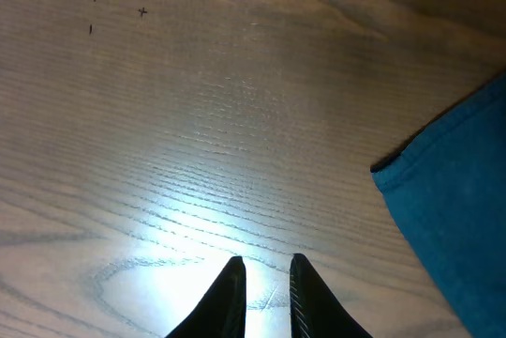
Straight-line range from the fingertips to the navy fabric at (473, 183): 0.18 m.
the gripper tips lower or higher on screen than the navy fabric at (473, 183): Lower.
